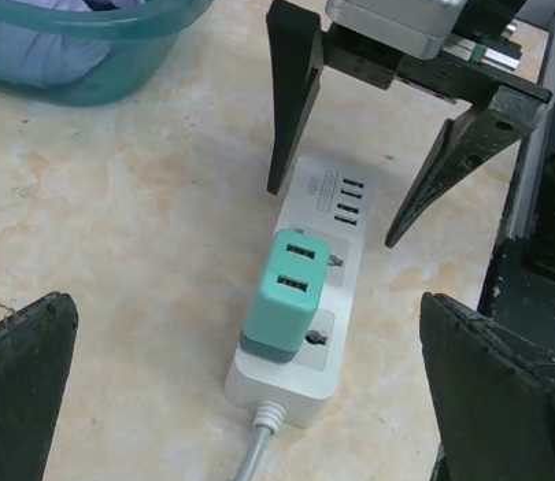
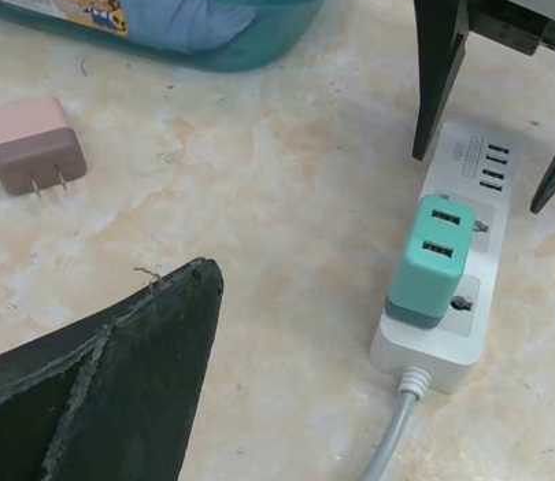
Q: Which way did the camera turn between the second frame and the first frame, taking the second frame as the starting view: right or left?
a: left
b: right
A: b: right
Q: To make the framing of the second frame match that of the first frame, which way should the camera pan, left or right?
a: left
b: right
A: b: right
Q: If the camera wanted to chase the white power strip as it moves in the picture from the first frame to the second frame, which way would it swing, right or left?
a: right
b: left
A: a: right
